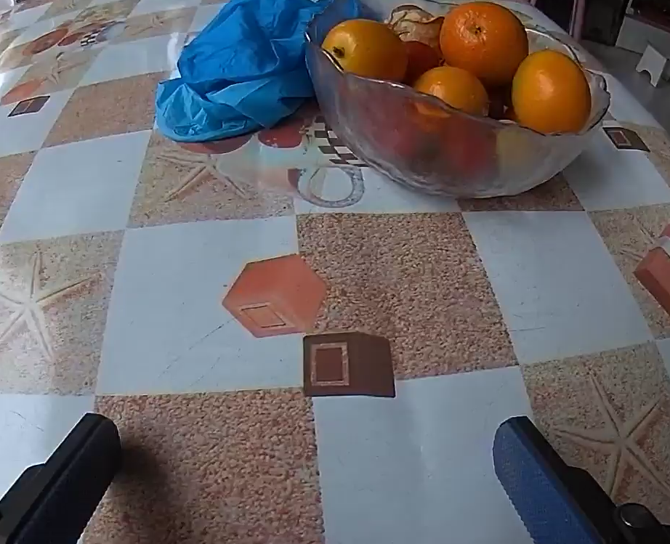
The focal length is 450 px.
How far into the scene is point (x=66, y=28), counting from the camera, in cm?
Around 30.3 centimeters.

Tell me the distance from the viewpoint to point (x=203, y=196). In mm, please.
Around 167 millimeters.

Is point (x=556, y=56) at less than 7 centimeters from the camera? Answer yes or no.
No.

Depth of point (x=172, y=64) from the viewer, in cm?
Around 24.1 centimeters.

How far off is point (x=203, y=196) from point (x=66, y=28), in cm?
Around 29.8 centimeters.

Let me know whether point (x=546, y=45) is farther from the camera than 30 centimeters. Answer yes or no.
No.

